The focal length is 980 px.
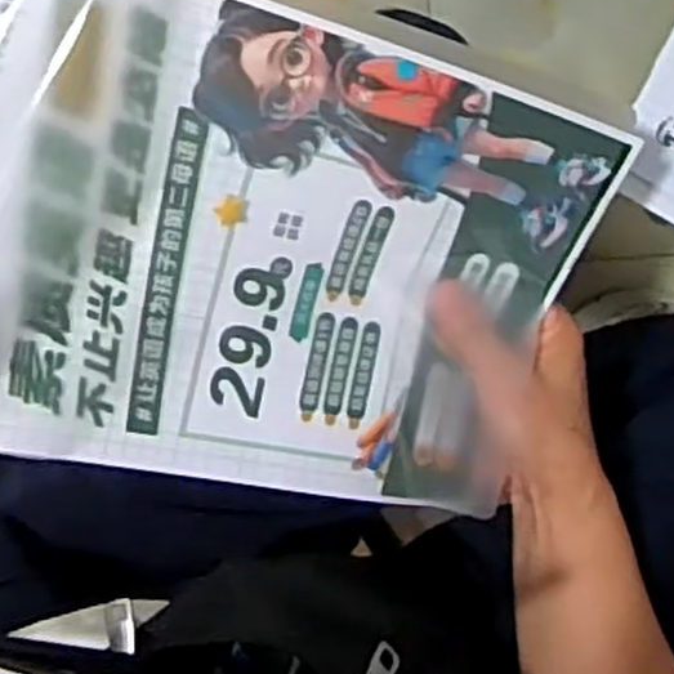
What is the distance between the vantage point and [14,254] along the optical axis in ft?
1.308

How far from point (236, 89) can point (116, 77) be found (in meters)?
0.049

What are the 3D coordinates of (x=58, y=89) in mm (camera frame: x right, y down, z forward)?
(-107, -96, 379)

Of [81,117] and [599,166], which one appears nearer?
[81,117]

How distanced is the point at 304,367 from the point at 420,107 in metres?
0.130

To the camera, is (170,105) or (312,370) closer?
(170,105)

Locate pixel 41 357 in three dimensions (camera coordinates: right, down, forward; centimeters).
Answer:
(-12.4, 0.8, 41.8)

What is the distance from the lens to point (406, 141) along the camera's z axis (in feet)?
1.411

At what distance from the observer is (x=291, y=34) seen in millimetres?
396

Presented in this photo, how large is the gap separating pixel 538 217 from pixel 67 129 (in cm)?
21.2

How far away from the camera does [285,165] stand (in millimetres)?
425

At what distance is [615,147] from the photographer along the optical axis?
0.432 meters

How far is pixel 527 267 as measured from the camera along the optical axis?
0.469 metres

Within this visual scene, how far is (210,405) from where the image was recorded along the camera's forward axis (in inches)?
17.62

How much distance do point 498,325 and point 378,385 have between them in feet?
0.220

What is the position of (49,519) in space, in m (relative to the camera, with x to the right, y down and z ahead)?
(-0.144, 0.091, 0.500)

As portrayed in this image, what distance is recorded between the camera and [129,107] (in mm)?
392

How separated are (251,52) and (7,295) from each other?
0.141 metres

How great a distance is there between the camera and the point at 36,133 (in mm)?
383

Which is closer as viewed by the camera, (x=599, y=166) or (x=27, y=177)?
(x=27, y=177)

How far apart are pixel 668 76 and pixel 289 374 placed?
0.901 feet
